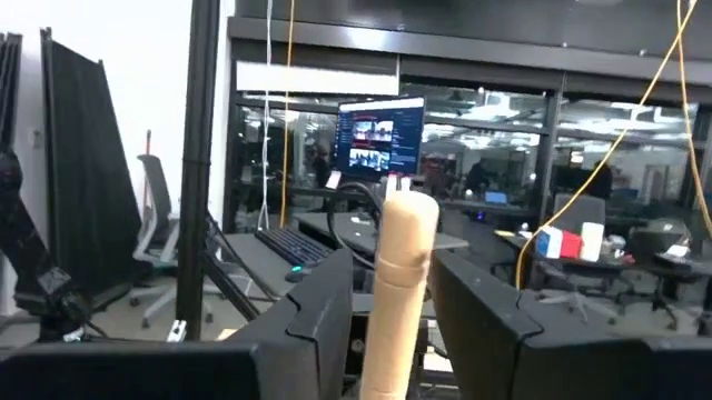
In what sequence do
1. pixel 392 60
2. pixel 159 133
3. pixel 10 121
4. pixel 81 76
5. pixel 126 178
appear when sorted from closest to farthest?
pixel 10 121
pixel 81 76
pixel 126 178
pixel 159 133
pixel 392 60

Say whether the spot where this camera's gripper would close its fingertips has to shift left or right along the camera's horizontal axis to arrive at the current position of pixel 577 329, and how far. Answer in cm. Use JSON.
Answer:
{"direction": "right", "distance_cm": 2.5}

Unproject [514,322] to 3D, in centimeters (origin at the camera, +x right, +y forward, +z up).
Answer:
(2.6, 6.2, -2.1)

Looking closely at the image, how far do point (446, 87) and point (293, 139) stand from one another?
1703 mm

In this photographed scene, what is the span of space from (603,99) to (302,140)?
3120mm

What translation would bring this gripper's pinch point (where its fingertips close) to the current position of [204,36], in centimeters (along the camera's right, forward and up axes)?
(-26.7, 46.7, 28.4)

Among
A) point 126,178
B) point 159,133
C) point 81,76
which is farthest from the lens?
point 159,133

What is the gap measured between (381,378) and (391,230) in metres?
0.048

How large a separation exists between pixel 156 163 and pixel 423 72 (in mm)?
2627

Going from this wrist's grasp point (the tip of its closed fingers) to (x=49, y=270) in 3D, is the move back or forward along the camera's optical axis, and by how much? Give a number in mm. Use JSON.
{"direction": "forward", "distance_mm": 513}

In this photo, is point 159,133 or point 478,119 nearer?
point 159,133

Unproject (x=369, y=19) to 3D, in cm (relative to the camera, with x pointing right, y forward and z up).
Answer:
(6.8, 361.1, 182.9)

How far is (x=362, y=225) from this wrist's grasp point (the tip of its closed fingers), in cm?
138.2

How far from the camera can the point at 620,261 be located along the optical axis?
2.260 m

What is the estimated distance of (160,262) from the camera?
2.526 metres

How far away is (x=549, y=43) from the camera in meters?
3.536

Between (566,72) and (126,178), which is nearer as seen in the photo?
(126,178)

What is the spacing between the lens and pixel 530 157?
12.435 feet

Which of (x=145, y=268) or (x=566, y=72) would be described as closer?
(x=145, y=268)

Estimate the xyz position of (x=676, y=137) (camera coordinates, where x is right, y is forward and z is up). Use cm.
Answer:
(317.1, 360.3, 64.4)

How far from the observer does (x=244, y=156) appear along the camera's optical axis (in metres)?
3.752

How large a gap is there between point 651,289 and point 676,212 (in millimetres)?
822

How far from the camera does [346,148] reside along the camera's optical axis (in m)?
1.593

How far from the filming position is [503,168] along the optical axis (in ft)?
12.560

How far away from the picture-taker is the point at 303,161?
3.736 metres

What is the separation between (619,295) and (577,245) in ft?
6.665

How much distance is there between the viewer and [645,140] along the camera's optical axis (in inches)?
143.04
